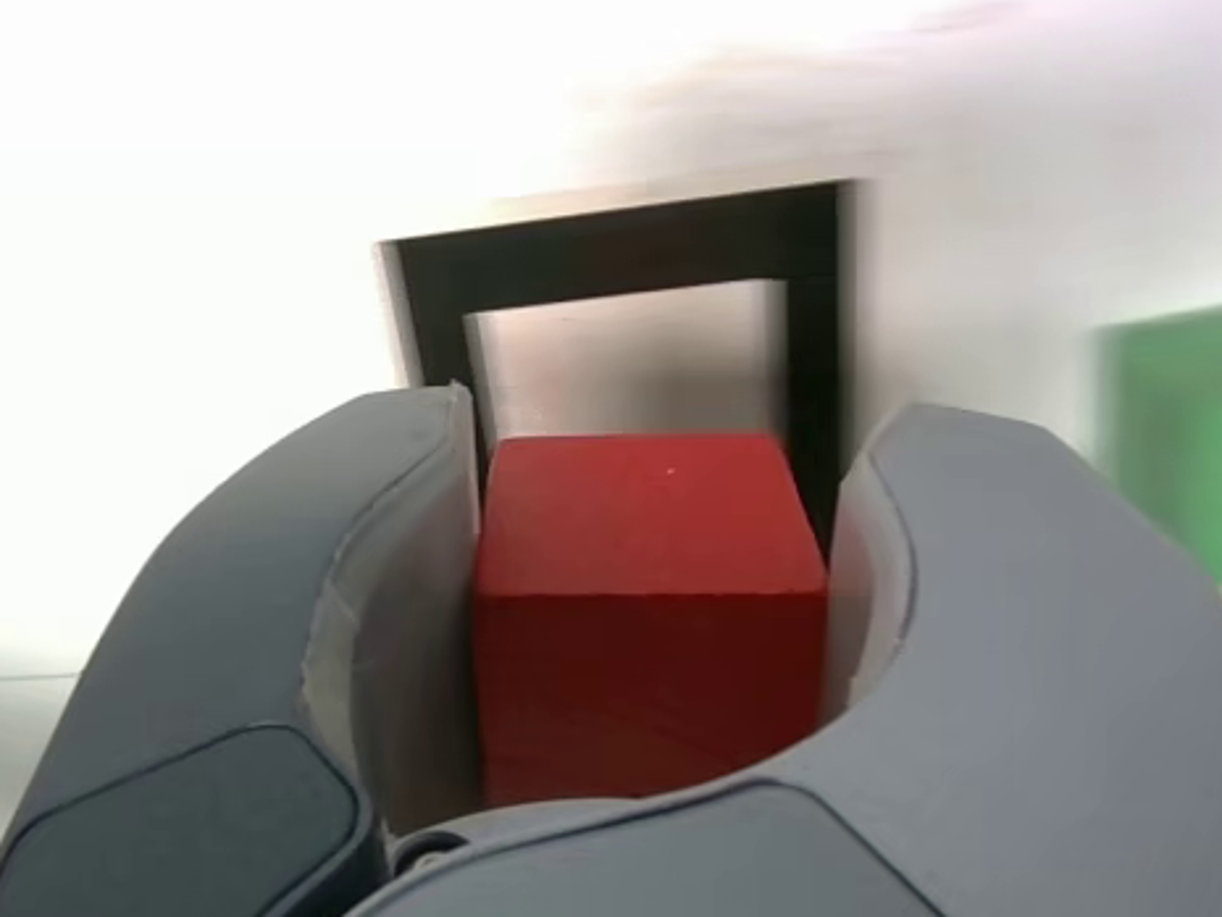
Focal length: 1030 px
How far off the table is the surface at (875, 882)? 173 millimeters
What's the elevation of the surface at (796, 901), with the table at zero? 174 millimeters
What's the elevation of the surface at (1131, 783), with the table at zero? 165 millimeters
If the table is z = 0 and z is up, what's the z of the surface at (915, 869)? 172 millimeters
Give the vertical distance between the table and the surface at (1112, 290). 0 millimeters
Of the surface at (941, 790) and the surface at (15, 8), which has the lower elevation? the surface at (15, 8)
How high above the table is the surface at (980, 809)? 167 millimeters
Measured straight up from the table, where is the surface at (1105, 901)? 173 millimeters
